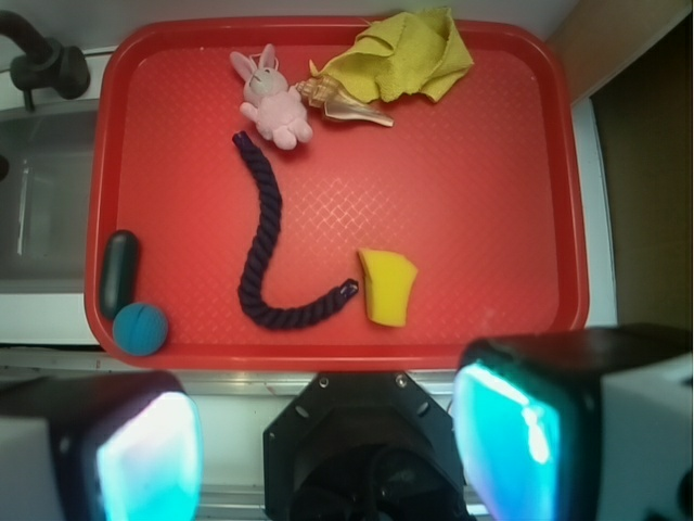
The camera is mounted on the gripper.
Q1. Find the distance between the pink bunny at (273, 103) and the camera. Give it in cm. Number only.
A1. 27.0

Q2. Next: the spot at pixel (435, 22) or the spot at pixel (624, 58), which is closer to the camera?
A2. spot at pixel (624, 58)

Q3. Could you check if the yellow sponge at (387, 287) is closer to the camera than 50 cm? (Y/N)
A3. Y

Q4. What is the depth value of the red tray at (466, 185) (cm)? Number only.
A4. 29.9

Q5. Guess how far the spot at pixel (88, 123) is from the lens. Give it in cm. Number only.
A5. 29.7

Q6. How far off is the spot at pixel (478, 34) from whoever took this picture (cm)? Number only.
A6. 29.9

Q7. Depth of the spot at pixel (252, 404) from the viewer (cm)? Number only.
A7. 28.0

